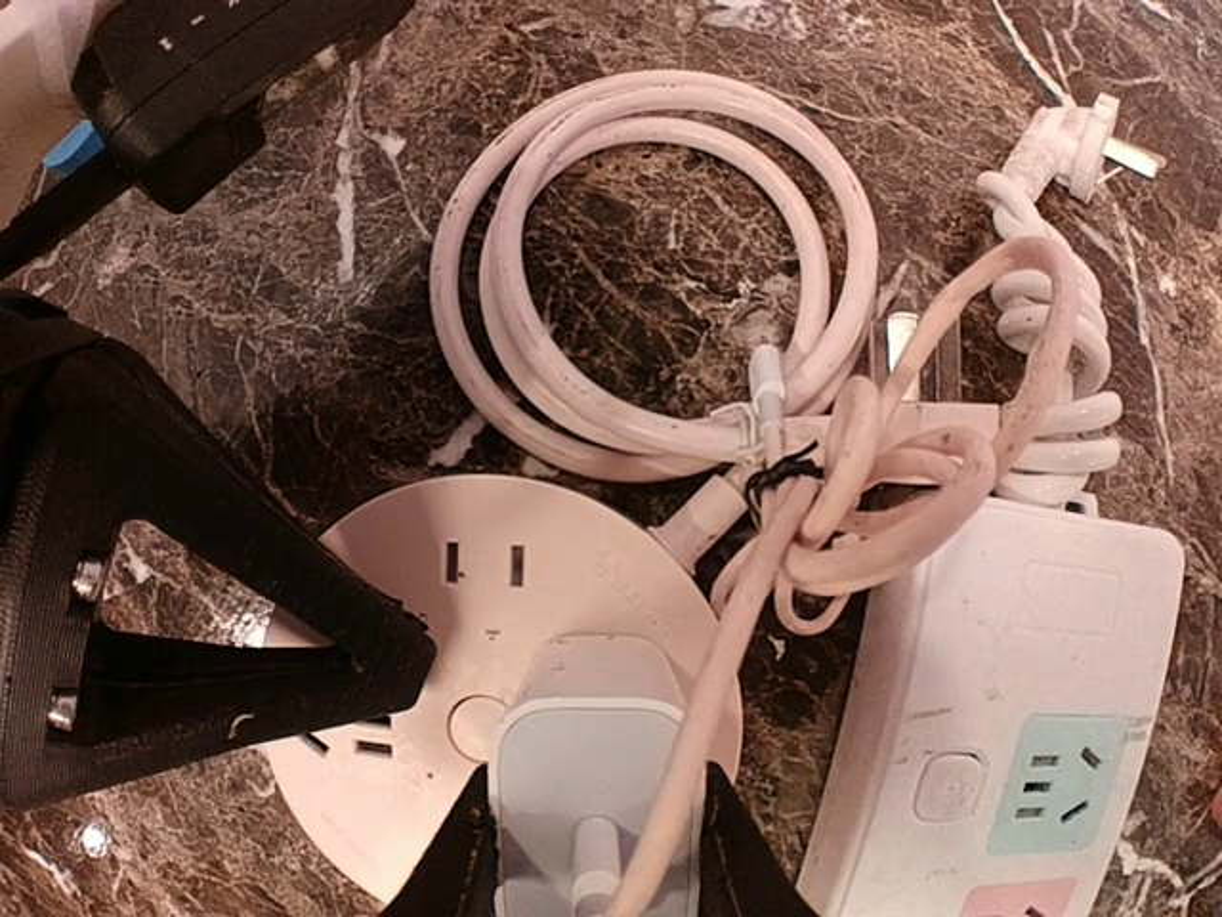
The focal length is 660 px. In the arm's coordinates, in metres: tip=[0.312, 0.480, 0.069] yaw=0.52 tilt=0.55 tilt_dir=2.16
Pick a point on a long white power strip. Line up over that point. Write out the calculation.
Long white power strip: pixel (1007, 679)
Going straight down, the gripper lands at: (596, 791)
Error right in the image ≈ 0.084 m
Error up in the image ≈ 0.008 m
Image right, in the arm's axes = (cos(yaw), sin(yaw)) = (cos(0.52), sin(0.52)) = (0.868, 0.497)
Image up, in the arm's axes = (-sin(yaw), cos(yaw)) = (-0.497, 0.868)
Move = error right * image right + error up * image up = 0.084 * (0.868, 0.497) + 0.008 * (-0.497, 0.868) = (0.069, 0.049) m
Goal = tip + move = (0.312, 0.480) + (0.069, 0.049) = (0.381, 0.529) m
Distance to move = sqrt(0.069^2 + 0.049^2) = 0.085 m
Lined up before the move (within 0.02 m)? 0.085 >= 0.02, so no
